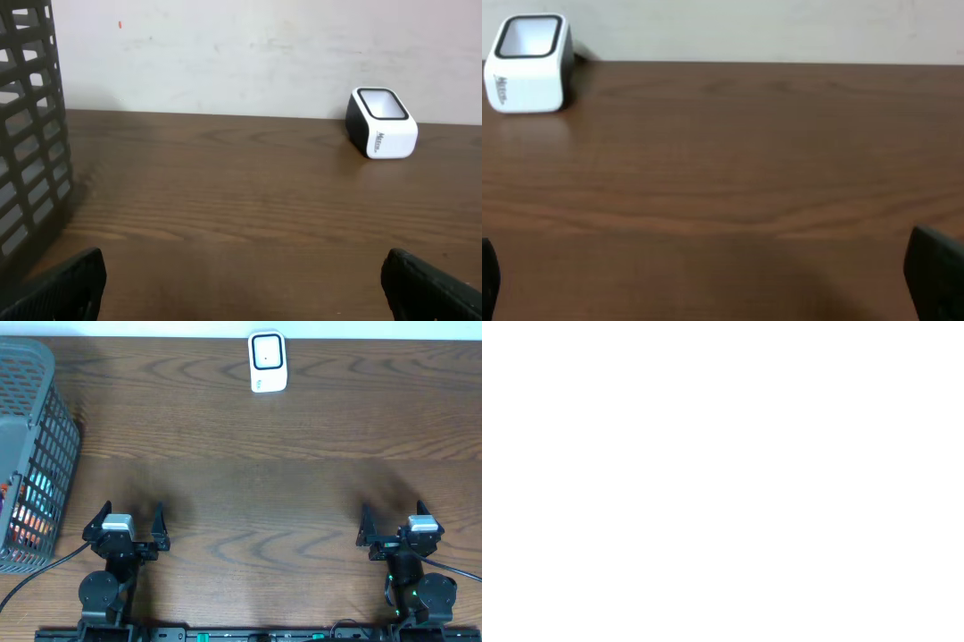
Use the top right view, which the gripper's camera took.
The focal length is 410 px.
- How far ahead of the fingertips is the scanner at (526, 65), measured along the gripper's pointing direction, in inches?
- The forward offset of the scanner at (526, 65) from the gripper's fingertips along the gripper's pointing direction is 14.5 in.
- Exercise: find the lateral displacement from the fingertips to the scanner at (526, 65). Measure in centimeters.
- The side-to-side move that centers the gripper on the scanner at (526, 65) is 19.2 cm left.
